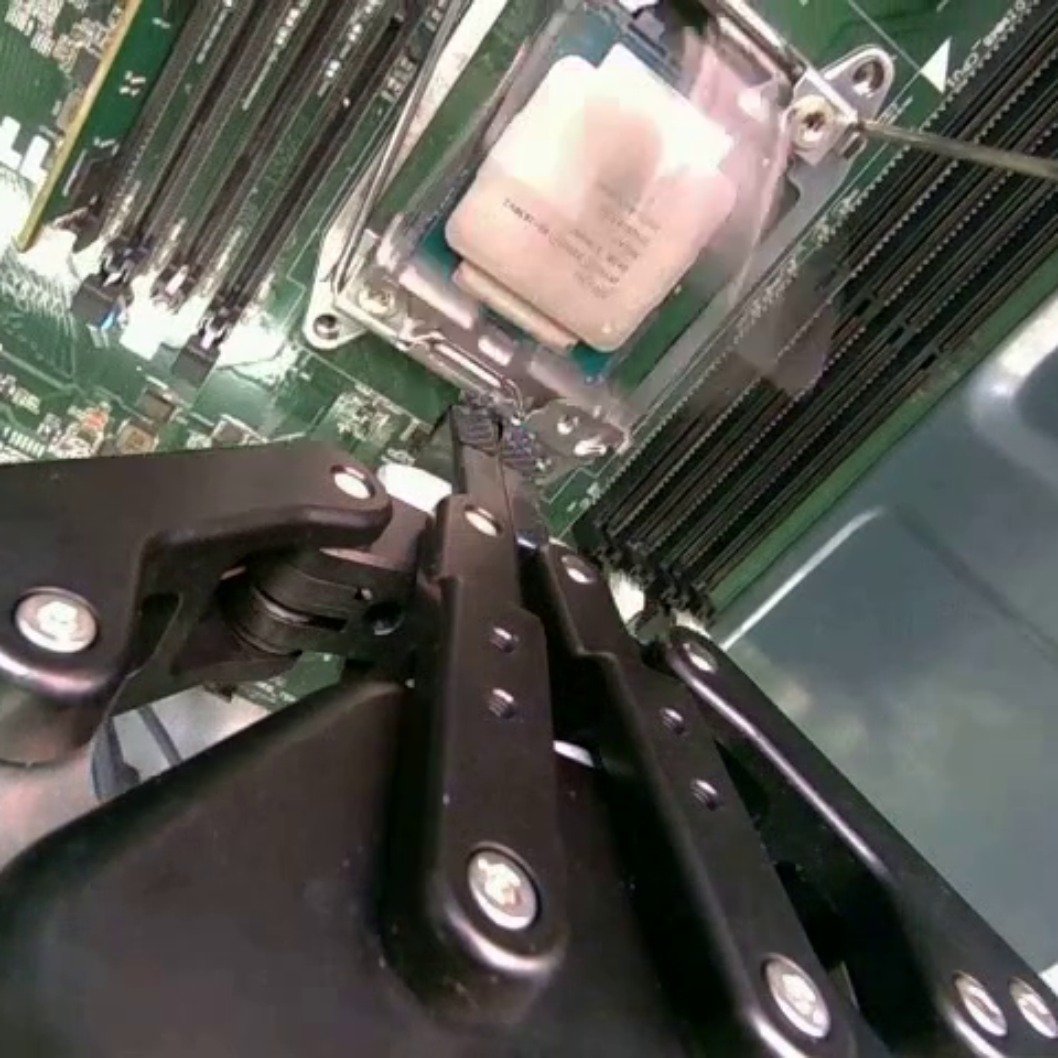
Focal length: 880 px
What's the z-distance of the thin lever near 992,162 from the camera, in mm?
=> 128 mm
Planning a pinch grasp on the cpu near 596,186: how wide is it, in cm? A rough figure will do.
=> 4 cm
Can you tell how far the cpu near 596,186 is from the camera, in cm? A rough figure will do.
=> 16 cm
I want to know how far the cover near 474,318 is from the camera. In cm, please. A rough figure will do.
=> 17 cm
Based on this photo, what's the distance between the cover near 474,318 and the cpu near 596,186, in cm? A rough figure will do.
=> 3 cm
